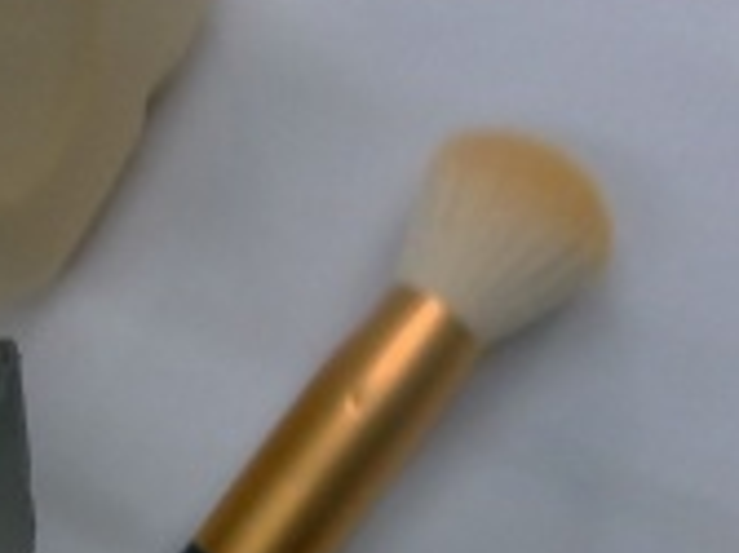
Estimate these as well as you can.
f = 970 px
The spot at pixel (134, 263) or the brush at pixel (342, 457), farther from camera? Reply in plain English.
Of the spot at pixel (134, 263) and the brush at pixel (342, 457), the one farther from the camera is the spot at pixel (134, 263).
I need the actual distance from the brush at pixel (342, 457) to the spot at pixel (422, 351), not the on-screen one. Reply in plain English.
A straight line from the brush at pixel (342, 457) to the spot at pixel (422, 351) would be 1.8 cm long.
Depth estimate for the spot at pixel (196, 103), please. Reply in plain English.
The depth at the spot at pixel (196, 103) is 16.3 cm.
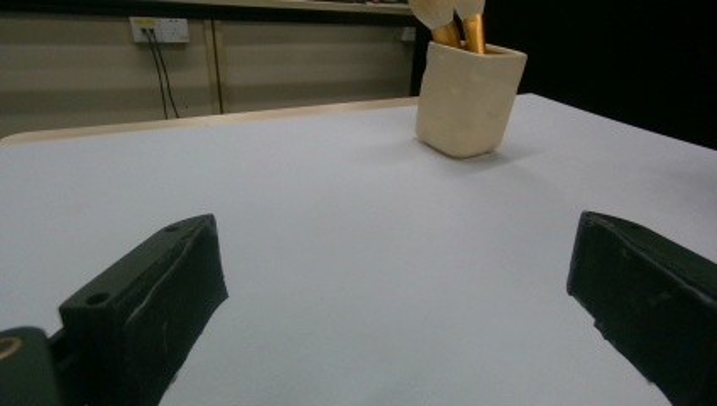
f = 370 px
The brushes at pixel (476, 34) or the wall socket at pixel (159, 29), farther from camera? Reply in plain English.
Of the brushes at pixel (476, 34) and the wall socket at pixel (159, 29), the one farther from the camera is the wall socket.
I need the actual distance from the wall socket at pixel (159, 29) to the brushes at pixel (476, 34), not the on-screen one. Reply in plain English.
A straight line from the wall socket at pixel (159, 29) to the brushes at pixel (476, 34) would be 124.9 cm long.
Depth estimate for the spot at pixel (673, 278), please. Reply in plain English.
The depth at the spot at pixel (673, 278) is 6.3 cm.
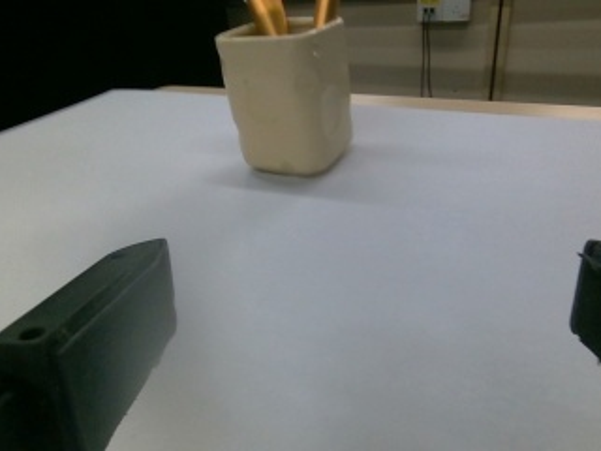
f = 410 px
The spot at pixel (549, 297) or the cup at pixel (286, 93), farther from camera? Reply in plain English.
Of the spot at pixel (549, 297) and the cup at pixel (286, 93), the one farther from the camera is the cup at pixel (286, 93).
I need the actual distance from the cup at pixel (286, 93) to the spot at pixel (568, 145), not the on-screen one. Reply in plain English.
A straight line from the cup at pixel (286, 93) to the spot at pixel (568, 145) would be 23.0 cm long.
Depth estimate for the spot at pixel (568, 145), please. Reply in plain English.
The depth at the spot at pixel (568, 145) is 31.3 cm.
